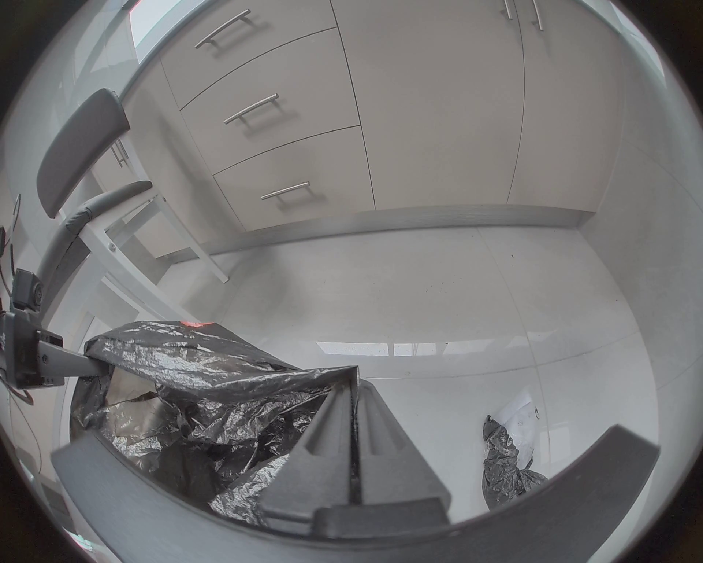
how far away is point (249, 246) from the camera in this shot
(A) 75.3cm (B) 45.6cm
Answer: (A) 75.3cm
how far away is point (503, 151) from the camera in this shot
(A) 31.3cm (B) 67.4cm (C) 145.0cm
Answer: (A) 31.3cm
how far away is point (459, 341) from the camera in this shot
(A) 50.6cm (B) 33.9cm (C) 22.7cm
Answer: (B) 33.9cm
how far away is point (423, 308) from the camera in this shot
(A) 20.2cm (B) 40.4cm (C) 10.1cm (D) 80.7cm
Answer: (B) 40.4cm
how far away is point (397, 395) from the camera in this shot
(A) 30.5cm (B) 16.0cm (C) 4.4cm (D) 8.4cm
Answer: (A) 30.5cm
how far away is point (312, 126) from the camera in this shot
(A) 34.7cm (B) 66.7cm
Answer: (A) 34.7cm
